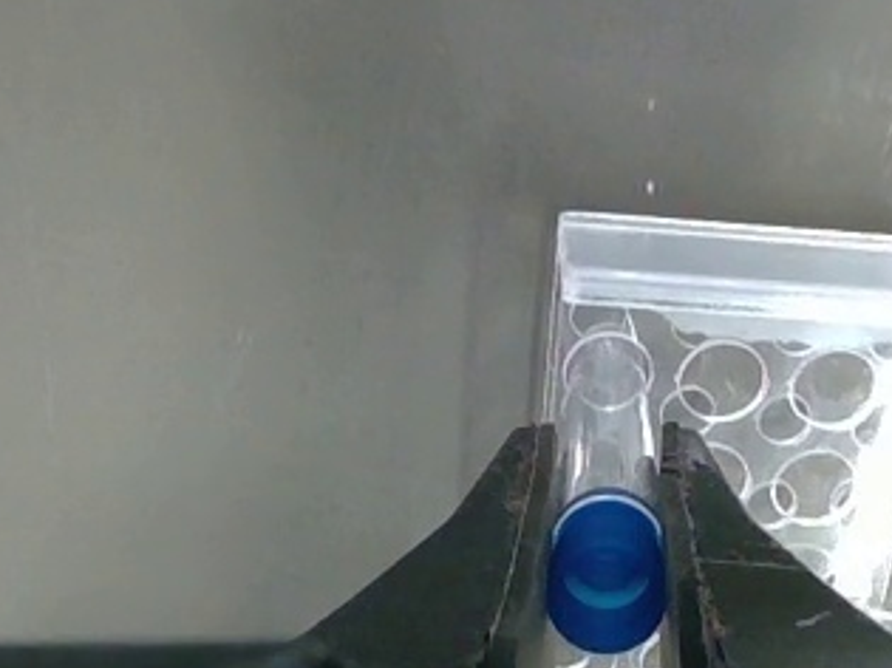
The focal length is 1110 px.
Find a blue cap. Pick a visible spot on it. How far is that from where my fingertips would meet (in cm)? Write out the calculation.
Where the fingertips would meet: pixel (610, 458), depth ≈ 14.9 cm
Blue cap: pixel (604, 590), depth ≈ 12.4 cm
Ahead = object depth - fingertip depth = 12.4 - 14.9 = -2.5 cm
Right of the fingertips ≈ -0.1 cm
Down from the fingertips ≈ 1.2 cm
Total distance = √(ahead² + right² + down²) = √((-2.5)² + (-0.1)² + 1.2²) = 2.8 cm
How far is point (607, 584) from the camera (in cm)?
12.5
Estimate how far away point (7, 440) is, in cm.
21.5
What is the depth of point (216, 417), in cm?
21.6
